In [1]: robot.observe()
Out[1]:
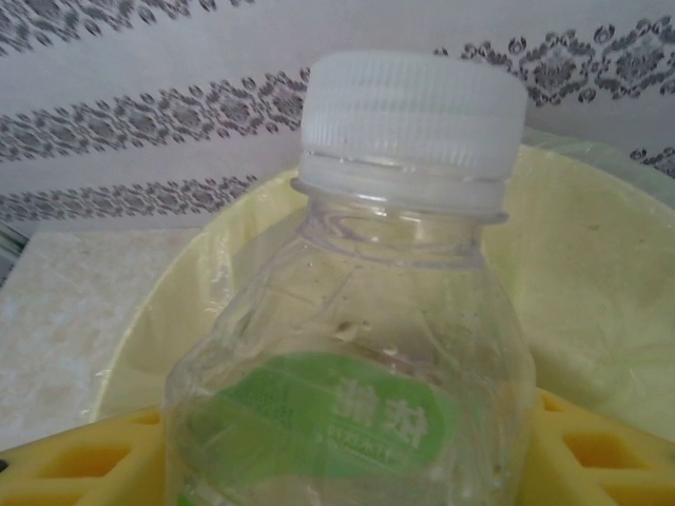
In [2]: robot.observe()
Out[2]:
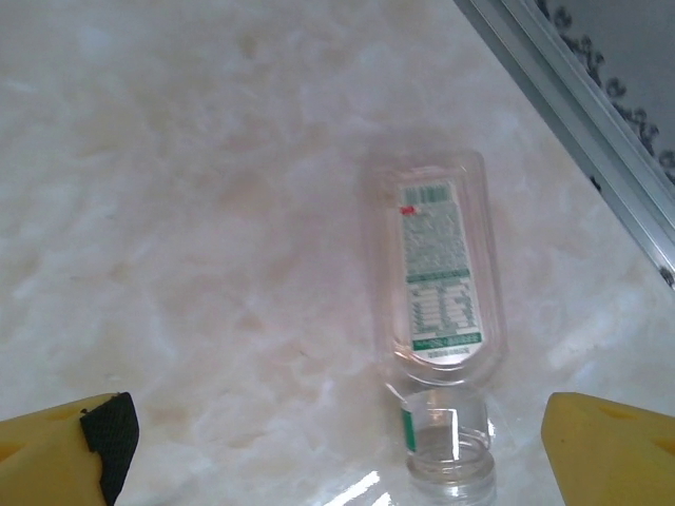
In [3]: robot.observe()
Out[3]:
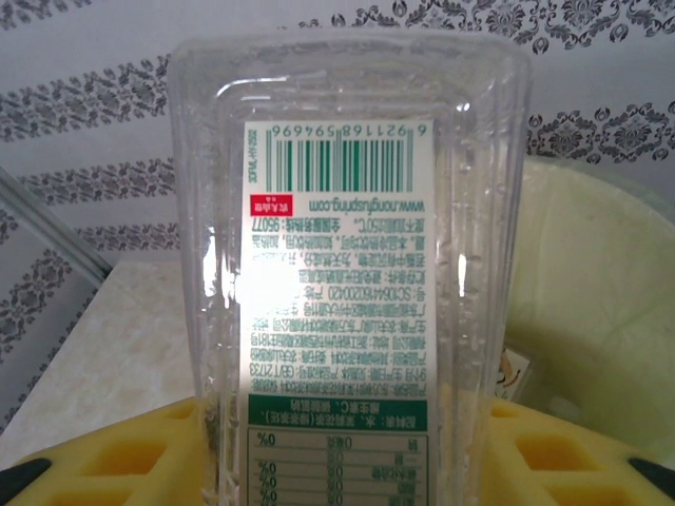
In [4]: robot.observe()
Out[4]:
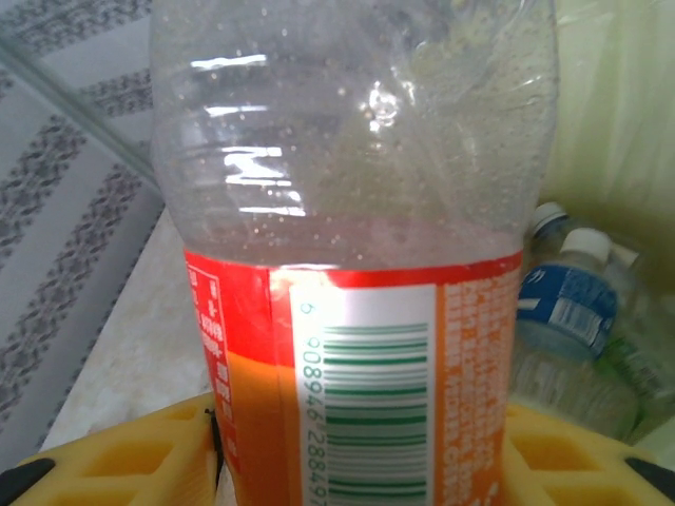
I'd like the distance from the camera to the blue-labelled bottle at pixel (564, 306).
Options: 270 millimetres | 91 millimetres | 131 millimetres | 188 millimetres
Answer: 270 millimetres
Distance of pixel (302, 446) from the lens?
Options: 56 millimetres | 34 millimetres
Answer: 56 millimetres
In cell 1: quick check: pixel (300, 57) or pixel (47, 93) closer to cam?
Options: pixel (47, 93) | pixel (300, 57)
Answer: pixel (300, 57)
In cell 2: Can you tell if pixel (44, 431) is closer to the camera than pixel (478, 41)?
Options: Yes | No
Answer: Yes
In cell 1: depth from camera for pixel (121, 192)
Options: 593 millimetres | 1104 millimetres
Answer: 593 millimetres
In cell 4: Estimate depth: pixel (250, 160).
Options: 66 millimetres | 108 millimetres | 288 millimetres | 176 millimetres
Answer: 66 millimetres
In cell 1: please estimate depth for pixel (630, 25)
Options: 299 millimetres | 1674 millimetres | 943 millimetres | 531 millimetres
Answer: 299 millimetres
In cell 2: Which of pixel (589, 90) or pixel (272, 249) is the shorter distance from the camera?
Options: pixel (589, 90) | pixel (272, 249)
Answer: pixel (272, 249)
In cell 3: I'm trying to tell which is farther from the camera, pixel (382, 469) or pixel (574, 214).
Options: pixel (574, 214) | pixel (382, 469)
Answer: pixel (574, 214)
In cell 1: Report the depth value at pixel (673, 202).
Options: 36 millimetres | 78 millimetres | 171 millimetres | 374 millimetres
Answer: 171 millimetres
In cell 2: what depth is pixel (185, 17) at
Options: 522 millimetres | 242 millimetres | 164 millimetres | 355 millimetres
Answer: 242 millimetres
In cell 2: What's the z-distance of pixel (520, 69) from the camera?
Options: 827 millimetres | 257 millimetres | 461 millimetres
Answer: 257 millimetres
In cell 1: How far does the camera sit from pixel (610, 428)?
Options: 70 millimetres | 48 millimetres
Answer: 70 millimetres
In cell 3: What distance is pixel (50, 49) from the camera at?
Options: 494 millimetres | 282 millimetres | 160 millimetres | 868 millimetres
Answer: 494 millimetres
